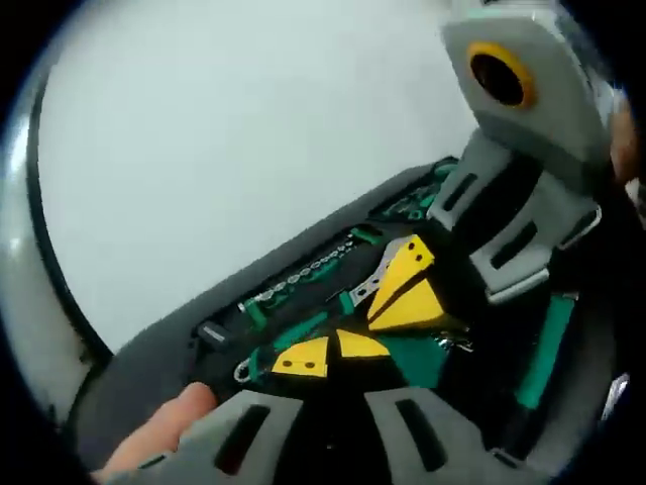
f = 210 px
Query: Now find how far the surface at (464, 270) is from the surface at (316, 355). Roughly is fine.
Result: 8 cm
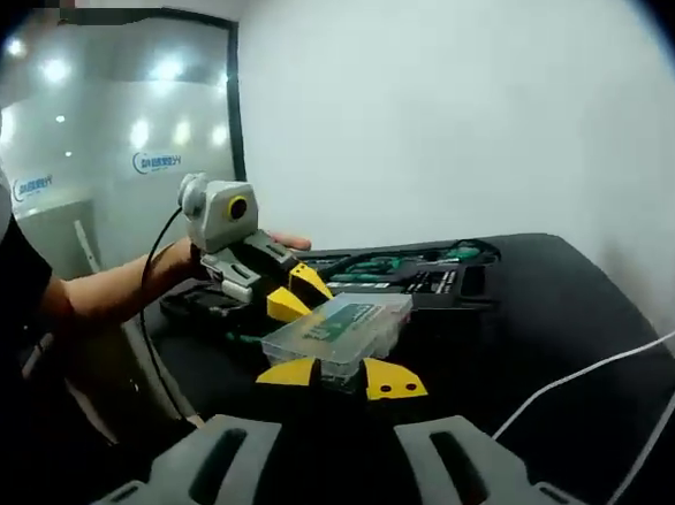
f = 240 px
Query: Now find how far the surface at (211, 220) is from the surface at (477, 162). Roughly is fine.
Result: 66 cm
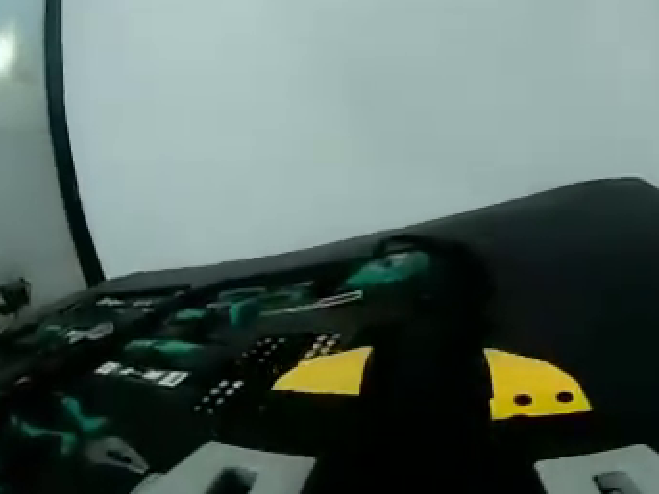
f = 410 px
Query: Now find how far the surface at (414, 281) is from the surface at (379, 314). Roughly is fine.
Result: 4 cm
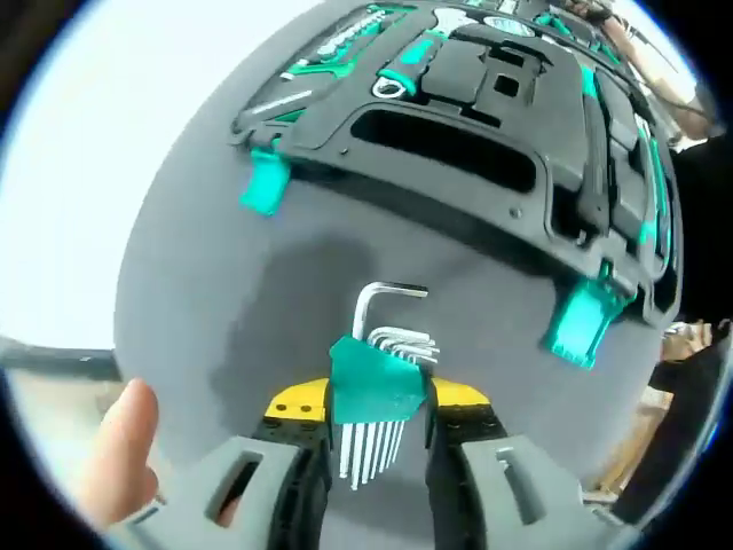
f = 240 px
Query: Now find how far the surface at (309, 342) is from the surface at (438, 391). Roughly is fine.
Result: 9 cm
